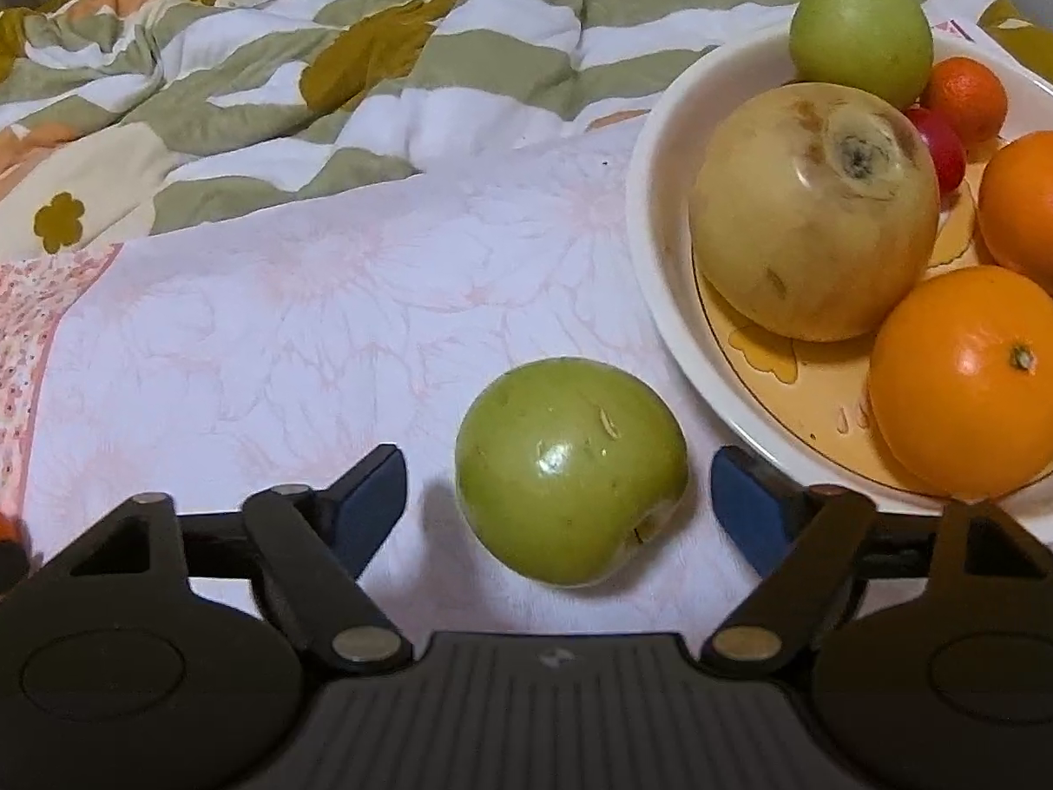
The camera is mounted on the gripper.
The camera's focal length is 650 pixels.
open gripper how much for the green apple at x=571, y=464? 0.052 metres
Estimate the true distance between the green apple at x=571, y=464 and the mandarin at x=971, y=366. 0.093 metres
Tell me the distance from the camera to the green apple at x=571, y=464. 0.132 metres
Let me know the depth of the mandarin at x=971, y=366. 0.124 metres
